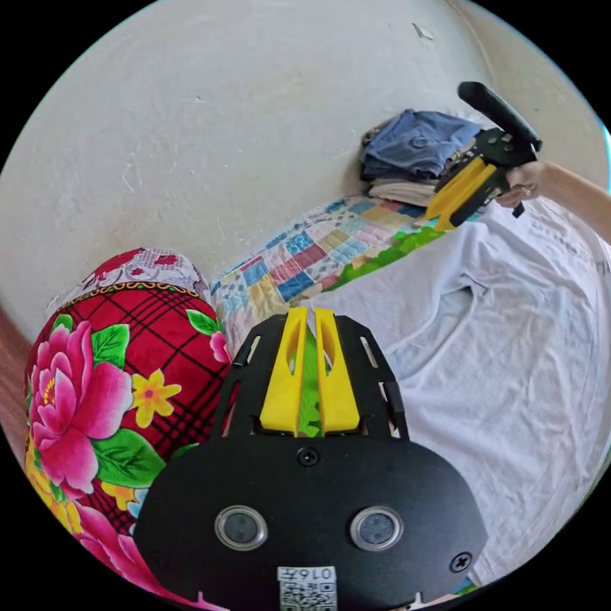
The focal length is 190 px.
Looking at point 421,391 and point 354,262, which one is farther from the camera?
point 354,262

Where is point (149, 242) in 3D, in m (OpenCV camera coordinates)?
(-0.399, -0.159, 0.377)

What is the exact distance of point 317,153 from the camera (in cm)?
42.6

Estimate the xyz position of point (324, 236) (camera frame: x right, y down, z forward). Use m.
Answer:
(0.048, -0.179, 0.474)

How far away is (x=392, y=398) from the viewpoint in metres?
0.066

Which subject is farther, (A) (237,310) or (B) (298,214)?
(B) (298,214)

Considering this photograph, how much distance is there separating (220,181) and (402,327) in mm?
491

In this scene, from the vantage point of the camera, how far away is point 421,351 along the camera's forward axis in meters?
0.204

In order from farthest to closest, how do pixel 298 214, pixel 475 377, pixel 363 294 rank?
pixel 298 214 > pixel 363 294 > pixel 475 377

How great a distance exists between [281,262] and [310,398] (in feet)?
1.131

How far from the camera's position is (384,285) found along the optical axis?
257 millimetres

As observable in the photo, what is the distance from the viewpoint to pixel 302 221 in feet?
1.743

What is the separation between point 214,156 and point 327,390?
514 mm

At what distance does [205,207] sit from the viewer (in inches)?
15.83

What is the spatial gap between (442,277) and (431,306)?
5.5 cm

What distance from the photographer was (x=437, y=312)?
0.221 m

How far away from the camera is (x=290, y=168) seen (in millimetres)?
429

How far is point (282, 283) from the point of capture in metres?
0.429

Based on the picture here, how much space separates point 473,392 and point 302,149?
60.4 cm

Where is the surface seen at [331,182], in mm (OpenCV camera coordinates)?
(75, -365, 495)

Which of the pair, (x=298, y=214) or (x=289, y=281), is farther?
(x=298, y=214)

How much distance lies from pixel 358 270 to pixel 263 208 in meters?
0.317

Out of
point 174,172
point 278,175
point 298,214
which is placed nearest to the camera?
point 174,172
